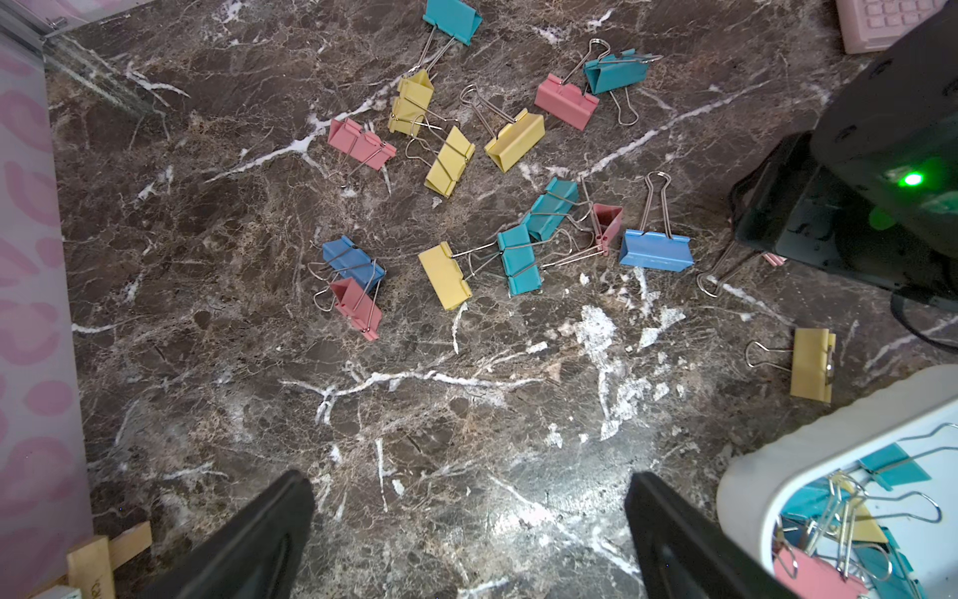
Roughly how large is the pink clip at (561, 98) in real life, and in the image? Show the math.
Real size ≈ 5.1 cm
Opposite edges: (539, 86), (591, 115)
Size in pixels = √((591 - 539)² + (115 - 86)²) = 60 px
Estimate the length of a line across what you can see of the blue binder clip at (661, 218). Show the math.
Real size ≈ 8.3 cm
Opposite edges: (655, 268), (667, 174)
Size in pixels = √((667 - 655)² + (268 - 174)²) = 95 px
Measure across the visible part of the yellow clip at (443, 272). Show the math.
Real size ≈ 5.0 cm
Opposite edges: (432, 248), (459, 304)
Size in pixels = √((459 - 432)² + (304 - 248)²) = 62 px
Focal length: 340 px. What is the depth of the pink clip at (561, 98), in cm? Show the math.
Distance from the camera = focal length × real size / size in pixels = 340 × 5.1 / 60 = 28.9 cm
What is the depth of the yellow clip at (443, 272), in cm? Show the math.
Distance from the camera = focal length × real size / size in pixels = 340 × 5.0 / 62 = 27.4 cm
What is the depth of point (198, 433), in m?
0.301
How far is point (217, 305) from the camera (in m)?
0.312
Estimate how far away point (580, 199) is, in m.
0.296
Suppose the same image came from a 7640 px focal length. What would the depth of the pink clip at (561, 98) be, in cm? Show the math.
Distance from the camera = focal length × real size / size in pixels = 7640 × 5.1 / 60 = 649.4 cm
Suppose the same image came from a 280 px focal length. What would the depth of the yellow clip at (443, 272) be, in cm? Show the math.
Distance from the camera = focal length × real size / size in pixels = 280 × 5.0 / 62 = 22.6 cm
